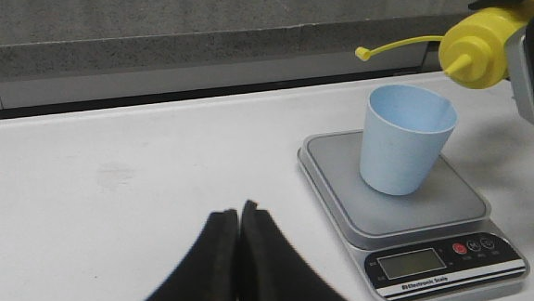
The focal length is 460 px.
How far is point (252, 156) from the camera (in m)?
0.513
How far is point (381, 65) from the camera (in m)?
0.671
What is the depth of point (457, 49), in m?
0.390
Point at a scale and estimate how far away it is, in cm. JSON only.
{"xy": [425, 246], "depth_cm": 39.9}
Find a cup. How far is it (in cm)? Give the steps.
Location: (411, 121)
Endpoints: (395, 194), (417, 86)
Apparent size = sqrt((417 - 395)^2 + (194 - 86)^2) = 110 px
Real size: about 10.0 cm
Distance from the camera = focal length * real size / apparent size = 460 * 10.0 / 110 = 41.8 cm
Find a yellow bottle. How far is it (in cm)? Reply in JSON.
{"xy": [473, 60], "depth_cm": 38.0}
